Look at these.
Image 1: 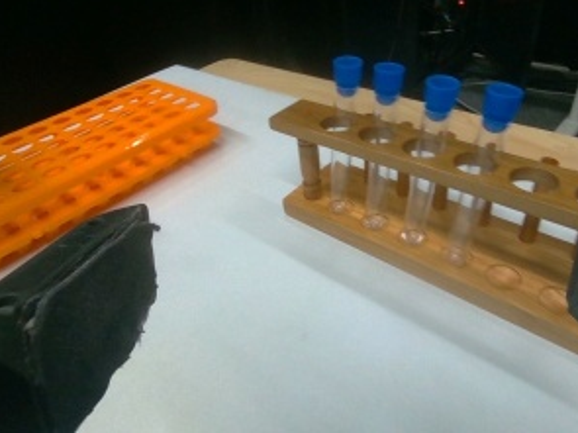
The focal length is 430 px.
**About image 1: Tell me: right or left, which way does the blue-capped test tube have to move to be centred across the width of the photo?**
left

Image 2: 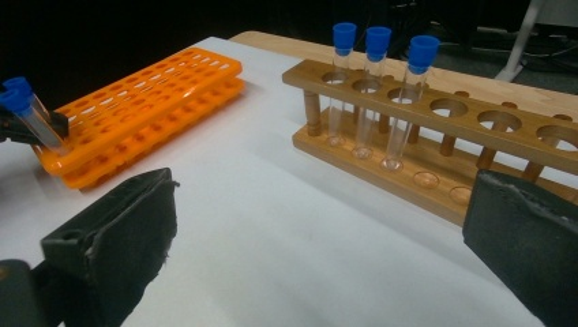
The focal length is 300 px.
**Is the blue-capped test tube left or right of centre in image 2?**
right

